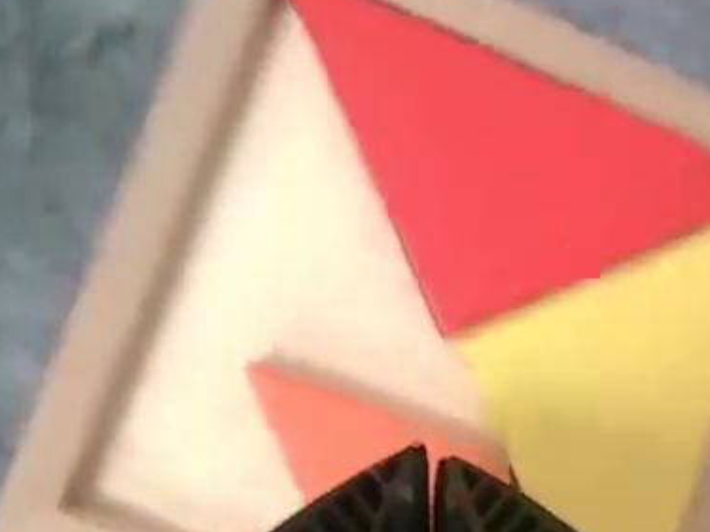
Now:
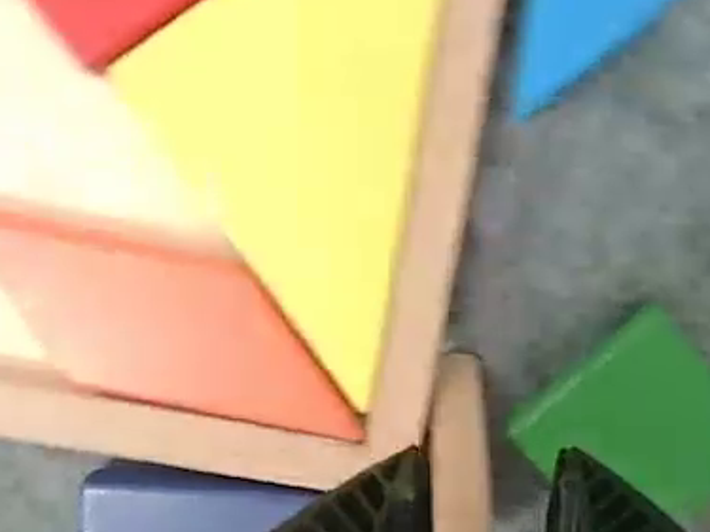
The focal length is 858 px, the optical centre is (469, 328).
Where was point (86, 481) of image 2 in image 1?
out of view
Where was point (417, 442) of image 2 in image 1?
out of view
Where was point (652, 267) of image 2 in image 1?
out of view
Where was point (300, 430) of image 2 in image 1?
out of view
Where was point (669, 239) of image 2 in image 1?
out of view
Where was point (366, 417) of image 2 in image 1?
out of view
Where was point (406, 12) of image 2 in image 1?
out of view
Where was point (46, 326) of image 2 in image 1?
out of view
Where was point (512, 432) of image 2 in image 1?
out of view
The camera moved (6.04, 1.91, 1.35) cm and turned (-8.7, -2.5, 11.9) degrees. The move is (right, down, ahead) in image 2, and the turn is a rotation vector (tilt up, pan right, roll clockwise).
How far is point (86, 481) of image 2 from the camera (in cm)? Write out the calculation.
Same point in image 1: out of view, so can't triangulate
Estimated depth ~ 15.0 cm
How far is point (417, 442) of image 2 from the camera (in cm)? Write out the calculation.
Same point in image 1: out of view, so can't triangulate
Estimated depth ~ 14.9 cm
